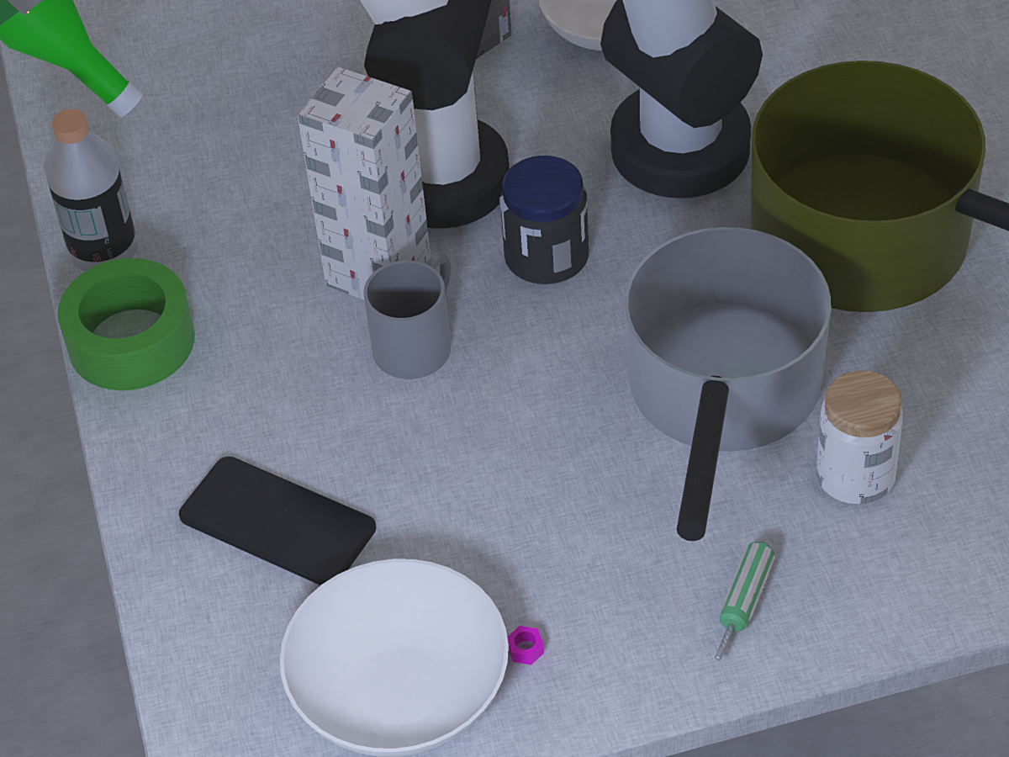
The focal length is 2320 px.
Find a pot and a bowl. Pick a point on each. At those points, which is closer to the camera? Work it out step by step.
Pot: at (874, 172), depth ≈ 212.8 cm
Bowl: at (394, 657), depth ≈ 181.7 cm
Compare the depths: 181.7 < 212.8
Answer: bowl
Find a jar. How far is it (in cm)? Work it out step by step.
Pixel: (544, 219)
Edges: (542, 155), (546, 283)
Size in the image = √((546 − 542)² + (283 − 155)²) = 128 px
Actual size ≈ 11.3 cm
Depth = focal length × actual size ÷ size in the image = 2320 × 11.3 ÷ 128 = 204.8 cm
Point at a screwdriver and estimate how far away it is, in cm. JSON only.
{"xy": [745, 590], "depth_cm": 181.7}
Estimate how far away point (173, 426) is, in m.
1.99
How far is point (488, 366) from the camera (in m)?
2.01
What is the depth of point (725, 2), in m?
2.29
